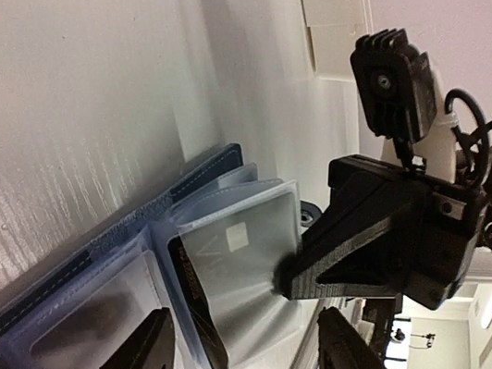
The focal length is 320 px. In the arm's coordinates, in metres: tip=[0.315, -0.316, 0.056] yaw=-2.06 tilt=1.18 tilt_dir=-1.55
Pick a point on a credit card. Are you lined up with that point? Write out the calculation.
Credit card: pixel (200, 316)
Spot straight below the gripper: (137, 296)
Gap right in the picture ≈ 0.010 m
Gap up in the picture ≈ -0.006 m
Picture right, in the arm's axes = (cos(yaw), sin(yaw)) = (cos(-2.06), sin(-2.06)) = (-0.470, -0.883)
Picture up, in the arm's axes = (-sin(yaw), cos(yaw)) = (0.883, -0.470)
Move = gap right * picture right + gap up * picture up = 0.010 * (-0.470, -0.883) + (-0.006) * (0.883, -0.470) = (-0.010, -0.006) m
Target = tip + move = (0.315, -0.316) + (-0.010, -0.006) = (0.305, -0.322) m
Length of the move = sqrt((-0.010)^2 + (-0.006)^2) = 0.012 m
Lined up (within 0.02 m)? 0.012 < 0.02, so yes
